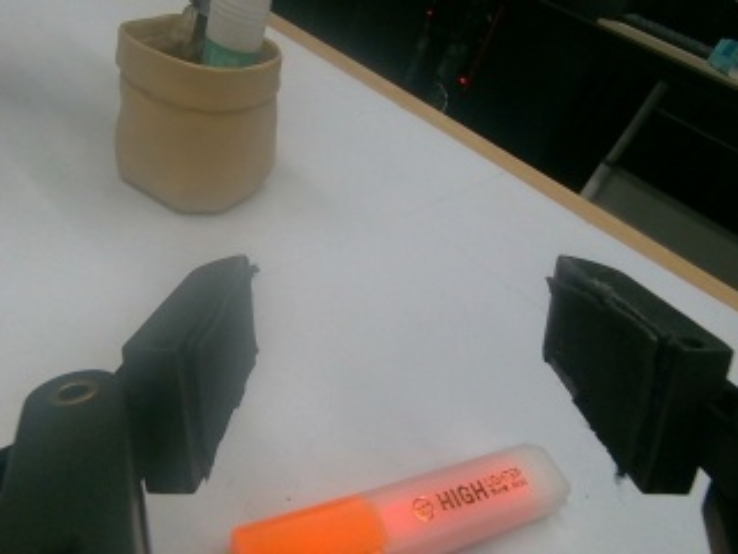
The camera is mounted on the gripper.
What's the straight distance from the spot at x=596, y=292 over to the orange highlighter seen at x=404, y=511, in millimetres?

101 mm

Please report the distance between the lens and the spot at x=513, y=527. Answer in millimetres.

170 mm

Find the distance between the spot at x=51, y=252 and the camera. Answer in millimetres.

209 mm

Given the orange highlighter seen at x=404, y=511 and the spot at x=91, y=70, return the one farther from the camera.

The spot at x=91, y=70

